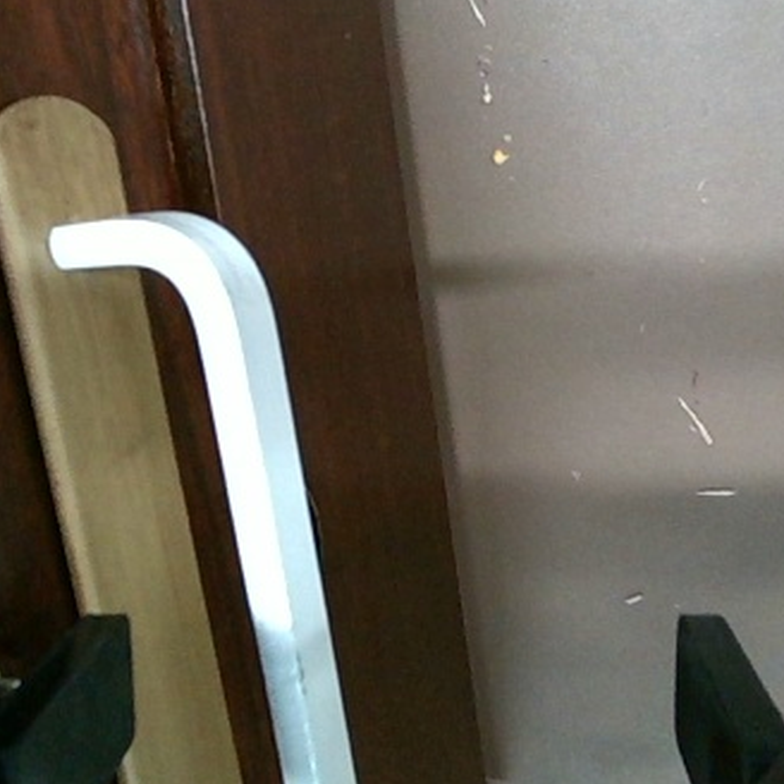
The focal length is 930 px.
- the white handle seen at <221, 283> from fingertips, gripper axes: 2.8 centimetres left, 6.4 centimetres up, 1.3 centimetres back
